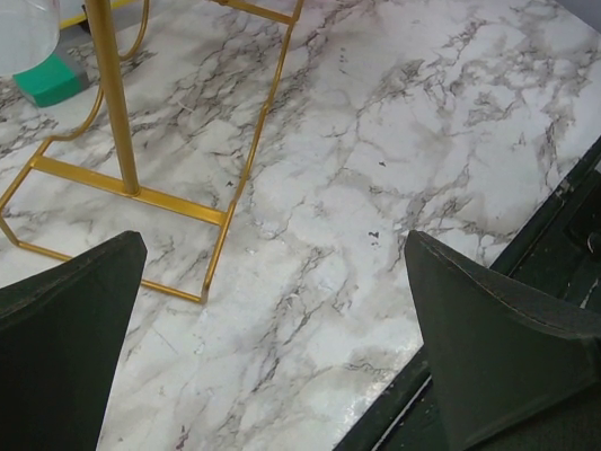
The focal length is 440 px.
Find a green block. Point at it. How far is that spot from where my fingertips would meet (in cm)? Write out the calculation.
Where the fingertips would meet: pixel (274, 241), depth ≈ 14.9 cm
Green block: pixel (49, 81), depth ≈ 38.9 cm
Forward = object depth - fingertip depth = 38.9 - 14.9 = 24.0 cm
Right of the fingertips ≈ -21.1 cm
Down from the fingertips ≈ -11.1 cm
Straight-line distance = sqrt(forward^2 + right^2 + down^2) = sqrt(24.0^2 + (-21.1)^2 + (-11.1)^2) = 33.8 cm
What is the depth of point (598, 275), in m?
0.424
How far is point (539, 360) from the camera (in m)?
0.069
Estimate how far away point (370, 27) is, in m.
0.541
